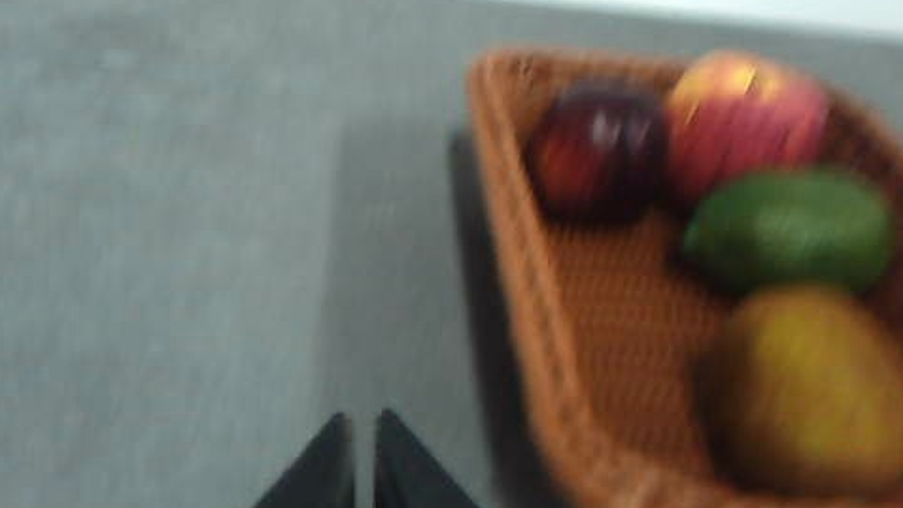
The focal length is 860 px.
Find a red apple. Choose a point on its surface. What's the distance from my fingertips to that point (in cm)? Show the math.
Where the fingertips would meet: pixel (373, 437), depth ≈ 12.3 cm
Red apple: pixel (743, 112), depth ≈ 37.3 cm
Ahead = object depth - fingertip depth = 37.3 - 12.3 = 25.0 cm
Right of the fingertips ≈ 16.2 cm
Down from the fingertips ≈ -8.1 cm
Total distance = √(ahead² + right² + down²) = √(25.0² + 16.2² + (-8.1)²) = 30.9 cm
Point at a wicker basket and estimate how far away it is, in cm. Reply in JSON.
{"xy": [609, 325], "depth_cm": 33.6}
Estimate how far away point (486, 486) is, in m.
0.274
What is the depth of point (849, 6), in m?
0.726
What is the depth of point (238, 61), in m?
0.553
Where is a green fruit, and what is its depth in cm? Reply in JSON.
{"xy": [773, 225], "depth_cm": 33.3}
